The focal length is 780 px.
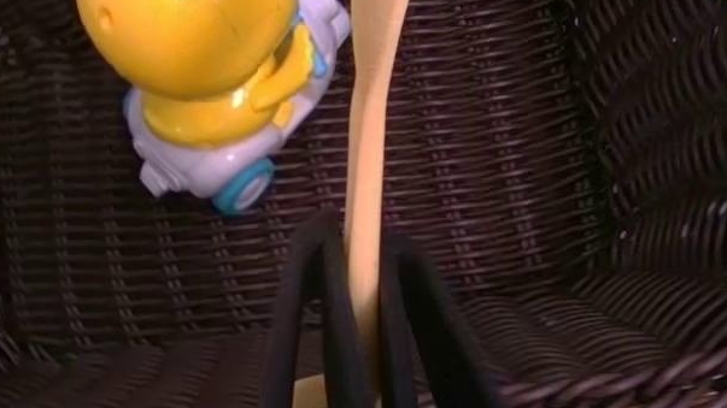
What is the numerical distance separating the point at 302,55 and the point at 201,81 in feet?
0.16

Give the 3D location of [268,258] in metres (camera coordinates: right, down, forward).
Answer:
(-0.036, 0.021, 0.290)

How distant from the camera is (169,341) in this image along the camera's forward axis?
28.5 centimetres

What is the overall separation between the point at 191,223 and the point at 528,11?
0.491 feet

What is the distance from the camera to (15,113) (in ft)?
1.01

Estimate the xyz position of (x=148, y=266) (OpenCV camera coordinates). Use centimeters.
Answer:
(-8.3, 2.4, 29.3)

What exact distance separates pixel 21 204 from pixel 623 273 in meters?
0.23

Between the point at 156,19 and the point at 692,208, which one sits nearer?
the point at 156,19

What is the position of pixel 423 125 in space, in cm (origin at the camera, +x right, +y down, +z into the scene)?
(2.2, -2.9, 29.7)

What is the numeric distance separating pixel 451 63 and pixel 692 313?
0.432ft

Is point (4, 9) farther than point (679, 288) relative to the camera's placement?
Yes

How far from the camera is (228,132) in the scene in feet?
0.81

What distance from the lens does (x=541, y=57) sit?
300mm

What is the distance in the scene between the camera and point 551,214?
286mm

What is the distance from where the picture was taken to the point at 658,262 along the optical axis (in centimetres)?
25.2

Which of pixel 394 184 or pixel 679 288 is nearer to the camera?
pixel 679 288

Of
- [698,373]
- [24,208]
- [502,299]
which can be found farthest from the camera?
[24,208]

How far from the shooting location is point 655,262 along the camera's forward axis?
25.5 cm

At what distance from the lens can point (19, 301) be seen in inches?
11.52

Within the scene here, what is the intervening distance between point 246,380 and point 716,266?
0.451 ft

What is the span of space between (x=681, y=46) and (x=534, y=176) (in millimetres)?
69

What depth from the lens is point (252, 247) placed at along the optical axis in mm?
291

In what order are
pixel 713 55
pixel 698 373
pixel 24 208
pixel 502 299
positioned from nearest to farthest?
1. pixel 698 373
2. pixel 713 55
3. pixel 502 299
4. pixel 24 208
